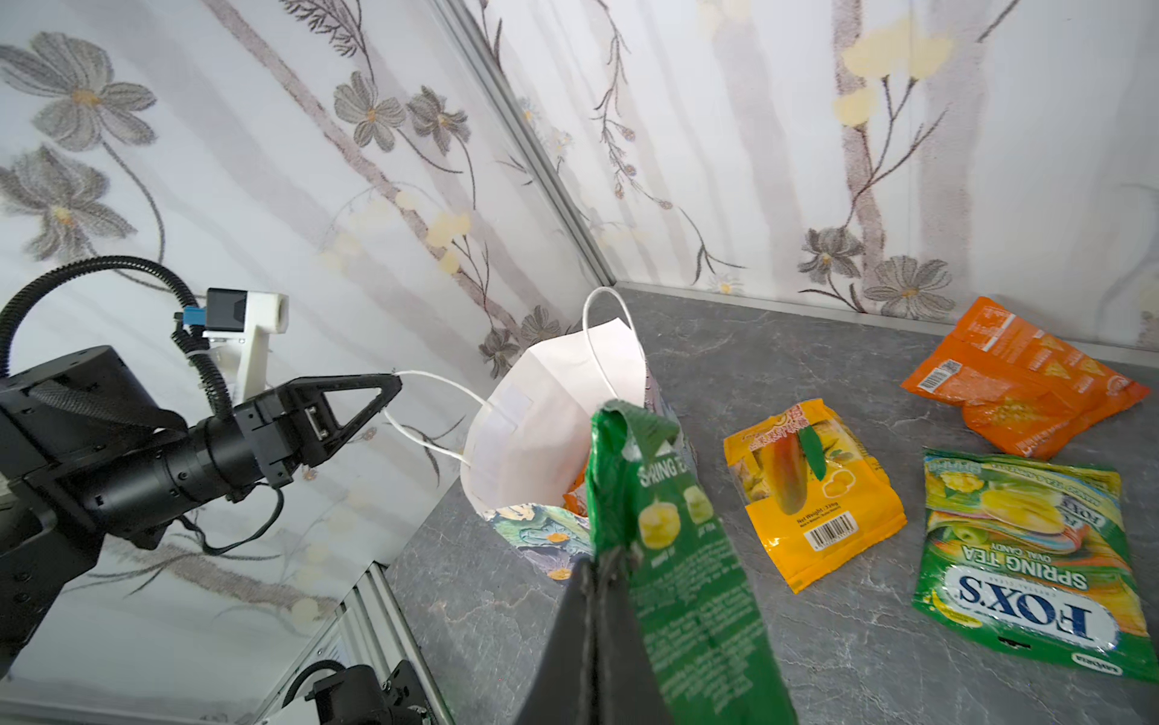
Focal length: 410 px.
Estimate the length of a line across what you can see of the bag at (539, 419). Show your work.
Real span ≈ 21.1 cm
Opposite edges: (465, 492), (634, 328)
Span in pixels = sqrt((634 - 465)^2 + (492 - 328)^2) = 235 px
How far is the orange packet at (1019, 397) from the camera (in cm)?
39.3
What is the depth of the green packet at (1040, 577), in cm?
33.1
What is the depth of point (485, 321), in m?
0.82
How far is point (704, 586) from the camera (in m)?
0.10
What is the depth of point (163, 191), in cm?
51.0
